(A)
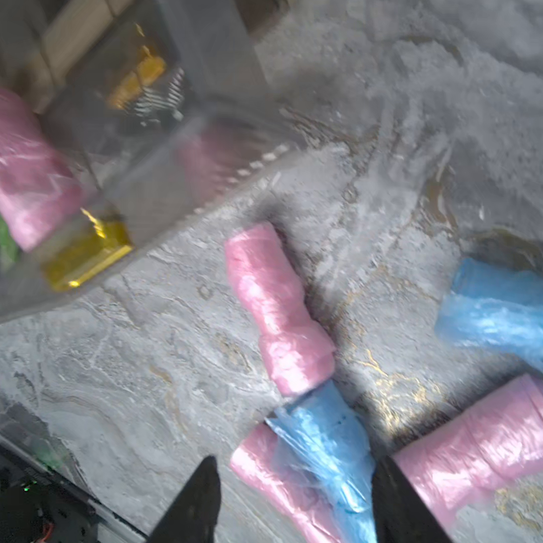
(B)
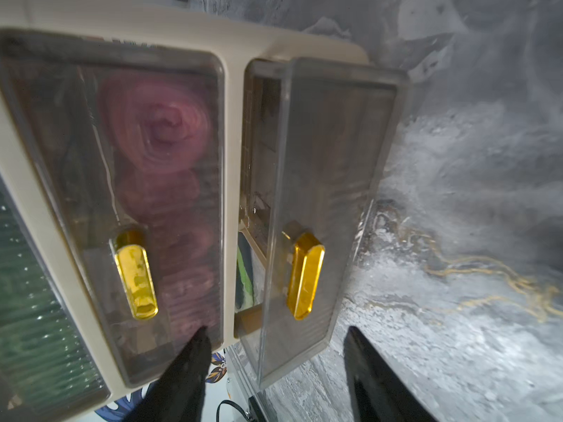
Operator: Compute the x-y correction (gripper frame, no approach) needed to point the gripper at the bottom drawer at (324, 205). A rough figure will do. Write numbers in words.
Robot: right two centimetres, then up four centimetres
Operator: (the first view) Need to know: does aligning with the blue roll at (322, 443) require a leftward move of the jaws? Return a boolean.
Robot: false
